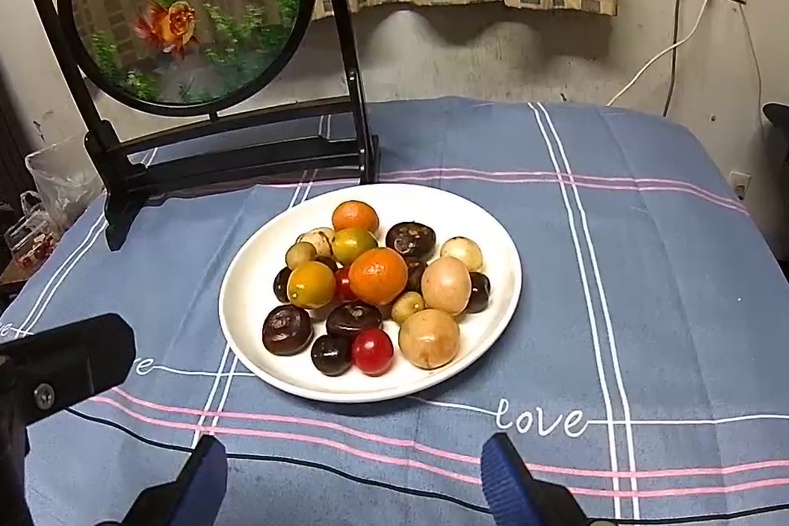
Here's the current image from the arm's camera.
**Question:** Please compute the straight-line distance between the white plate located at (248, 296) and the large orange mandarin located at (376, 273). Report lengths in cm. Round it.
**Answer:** 13 cm

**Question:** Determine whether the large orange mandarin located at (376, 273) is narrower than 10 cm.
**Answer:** yes

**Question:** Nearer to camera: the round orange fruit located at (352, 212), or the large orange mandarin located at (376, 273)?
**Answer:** the large orange mandarin

